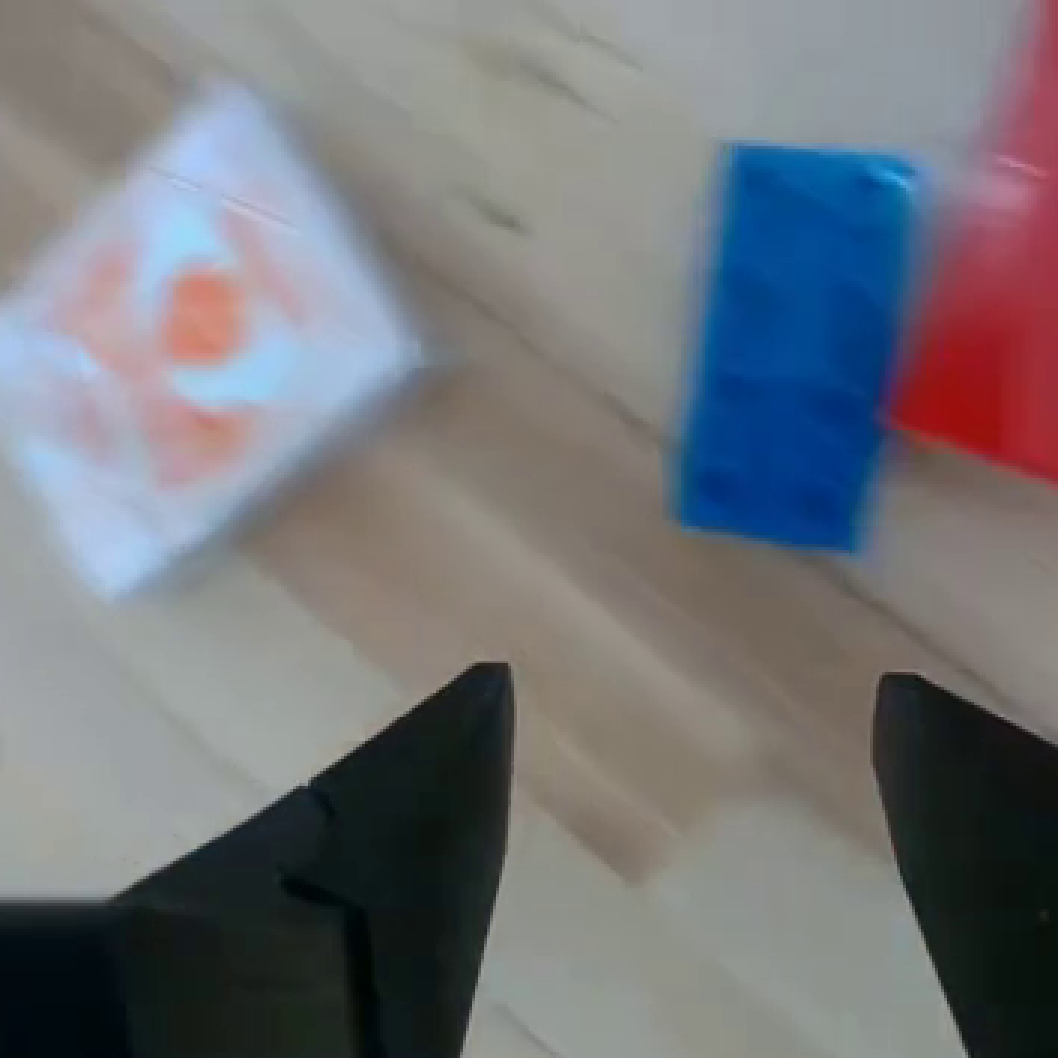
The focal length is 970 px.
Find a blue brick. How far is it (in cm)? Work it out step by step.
Position in the image: (805, 297)
Edges: (767, 538), (830, 152)
Size in pixels = sqrt((830 - 767)**2 + (538 - 152)**2) = 391 px
Actual size ~ 6.3 cm
Distance = focal length * actual size / size in pixels = 970 * 6.3 / 391 = 15.6 cm
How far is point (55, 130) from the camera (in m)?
0.219
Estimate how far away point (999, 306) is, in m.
0.139
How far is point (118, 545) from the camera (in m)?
0.205
